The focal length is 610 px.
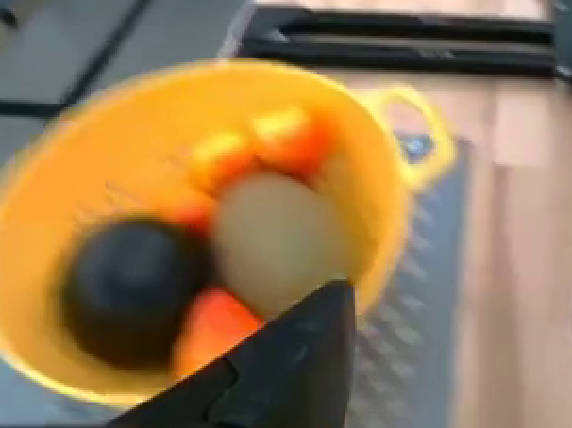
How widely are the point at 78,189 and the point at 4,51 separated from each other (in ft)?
7.61

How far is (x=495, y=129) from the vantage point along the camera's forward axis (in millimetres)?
530

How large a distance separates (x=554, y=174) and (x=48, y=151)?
38.7 cm

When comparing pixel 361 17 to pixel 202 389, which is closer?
pixel 202 389

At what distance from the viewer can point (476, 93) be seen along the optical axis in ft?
1.85

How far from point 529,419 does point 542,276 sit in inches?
4.36

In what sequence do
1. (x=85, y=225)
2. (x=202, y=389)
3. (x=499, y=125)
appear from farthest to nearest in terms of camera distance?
(x=499, y=125) → (x=85, y=225) → (x=202, y=389)

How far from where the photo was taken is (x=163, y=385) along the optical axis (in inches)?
8.92

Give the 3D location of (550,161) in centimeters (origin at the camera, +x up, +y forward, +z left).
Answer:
(4.6, 49.5, -22.7)

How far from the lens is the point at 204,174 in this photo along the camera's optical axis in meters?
0.27

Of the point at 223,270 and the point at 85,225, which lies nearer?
the point at 223,270

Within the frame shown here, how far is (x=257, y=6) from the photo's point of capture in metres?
0.68

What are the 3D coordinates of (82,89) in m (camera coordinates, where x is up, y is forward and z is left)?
(0.405, 2.142, 0.640)

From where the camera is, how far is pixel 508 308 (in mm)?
419

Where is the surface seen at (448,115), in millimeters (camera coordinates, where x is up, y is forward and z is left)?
(92, 551, -151)

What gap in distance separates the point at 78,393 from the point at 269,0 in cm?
60.7

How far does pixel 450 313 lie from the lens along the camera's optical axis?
10.16 inches

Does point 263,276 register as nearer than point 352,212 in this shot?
Yes

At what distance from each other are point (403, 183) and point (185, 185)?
10.3 cm

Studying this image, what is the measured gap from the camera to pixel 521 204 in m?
0.47

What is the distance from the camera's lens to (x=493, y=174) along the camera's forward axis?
1.636 feet

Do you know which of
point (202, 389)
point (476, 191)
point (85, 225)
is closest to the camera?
point (202, 389)

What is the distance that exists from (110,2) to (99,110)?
2380 millimetres
